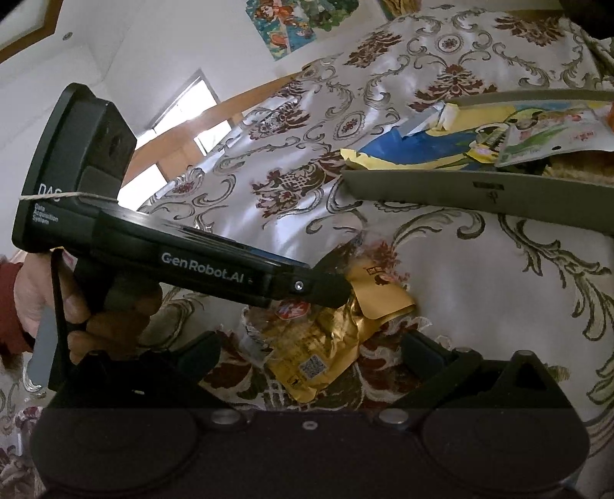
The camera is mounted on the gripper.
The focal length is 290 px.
Find how much deeper the point at (210, 90) is than the point at (288, 252) in this image.
Roughly 110.2 cm farther from the camera.
I need to know which is nearer the camera, the point at (289, 313) or the point at (121, 292).
Closer: the point at (121, 292)
Work out how far the point at (368, 223) is from the camera's viewpoint.
Looks like 23.5 cm.
Could you estimate how far the point at (390, 289) is from the camera?
I'd say 17.0 cm.
For this image, determine the depth of the point at (498, 390).
Approximately 5.8 cm.
How long would a straight line from the point at (289, 313) to the point at (288, 252) be?
About 7.8 cm apart.
Measure the straight-line distance from the point at (121, 292) to the point at (498, 390).
Around 17.2 cm.
